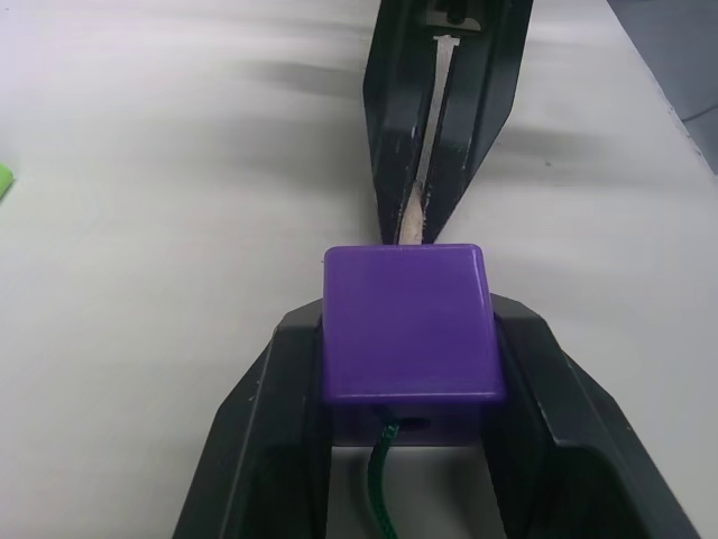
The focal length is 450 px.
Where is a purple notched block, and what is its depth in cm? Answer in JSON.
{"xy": [412, 350], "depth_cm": 6.9}
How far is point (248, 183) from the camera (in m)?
0.124
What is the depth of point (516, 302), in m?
0.084
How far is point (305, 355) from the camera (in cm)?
6.8
